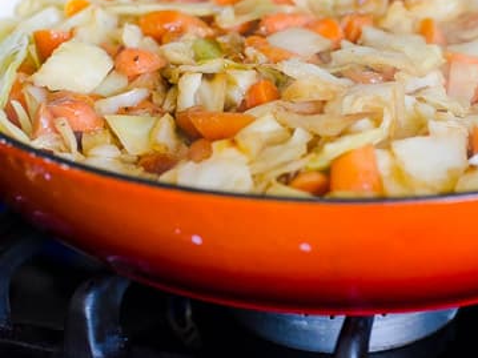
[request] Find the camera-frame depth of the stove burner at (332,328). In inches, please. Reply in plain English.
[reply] 20.0 inches.
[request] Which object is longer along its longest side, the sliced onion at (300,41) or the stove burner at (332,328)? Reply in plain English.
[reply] In real life, the stove burner.
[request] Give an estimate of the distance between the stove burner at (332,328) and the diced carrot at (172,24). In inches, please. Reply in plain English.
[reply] Close to 5.8 inches.
